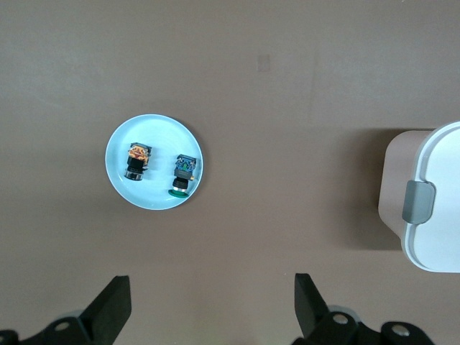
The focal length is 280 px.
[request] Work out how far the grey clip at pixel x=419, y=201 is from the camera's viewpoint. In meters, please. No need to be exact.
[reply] 0.41 m
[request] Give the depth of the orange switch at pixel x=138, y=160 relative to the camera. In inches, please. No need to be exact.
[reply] 20 in
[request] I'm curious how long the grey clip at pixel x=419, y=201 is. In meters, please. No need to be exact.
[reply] 0.07 m
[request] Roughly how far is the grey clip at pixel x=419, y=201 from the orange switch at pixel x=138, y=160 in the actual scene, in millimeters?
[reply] 468 mm
